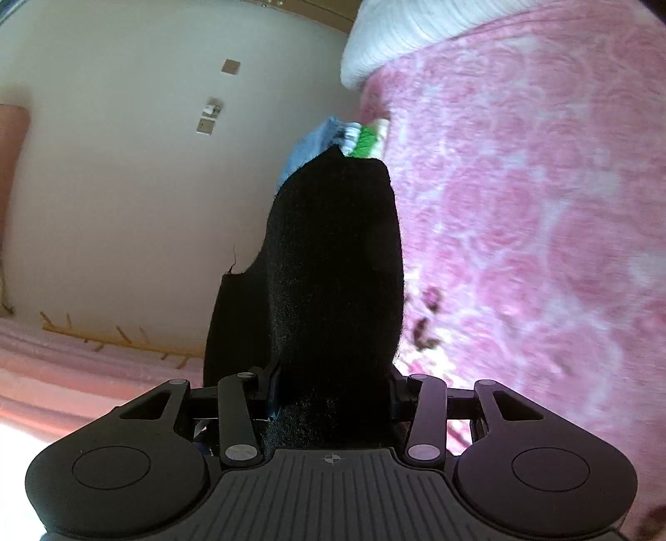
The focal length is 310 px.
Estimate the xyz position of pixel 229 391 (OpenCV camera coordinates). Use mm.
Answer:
(-28, 29, 85)

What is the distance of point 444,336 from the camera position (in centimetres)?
42.7

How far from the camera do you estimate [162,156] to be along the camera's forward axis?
1.346m

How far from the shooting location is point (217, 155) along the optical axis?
1.460m

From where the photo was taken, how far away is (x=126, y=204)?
1.344 metres

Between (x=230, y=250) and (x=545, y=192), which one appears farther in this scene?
(x=230, y=250)

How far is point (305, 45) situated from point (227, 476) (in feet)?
6.314

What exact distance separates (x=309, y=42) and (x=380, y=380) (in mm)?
1907

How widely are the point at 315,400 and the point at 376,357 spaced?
0.024m

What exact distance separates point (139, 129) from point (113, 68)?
43.9 cm

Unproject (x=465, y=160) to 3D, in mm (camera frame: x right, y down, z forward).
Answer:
(231, -218, 443)

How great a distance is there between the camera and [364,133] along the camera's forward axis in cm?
62.0

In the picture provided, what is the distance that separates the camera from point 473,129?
432 millimetres

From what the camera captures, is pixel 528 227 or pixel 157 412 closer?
pixel 157 412

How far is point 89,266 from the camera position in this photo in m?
1.332

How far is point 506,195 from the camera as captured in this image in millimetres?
370

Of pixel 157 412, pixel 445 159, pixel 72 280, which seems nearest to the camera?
pixel 157 412

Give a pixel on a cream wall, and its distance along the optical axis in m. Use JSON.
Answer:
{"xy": [125, 187], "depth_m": 1.316}
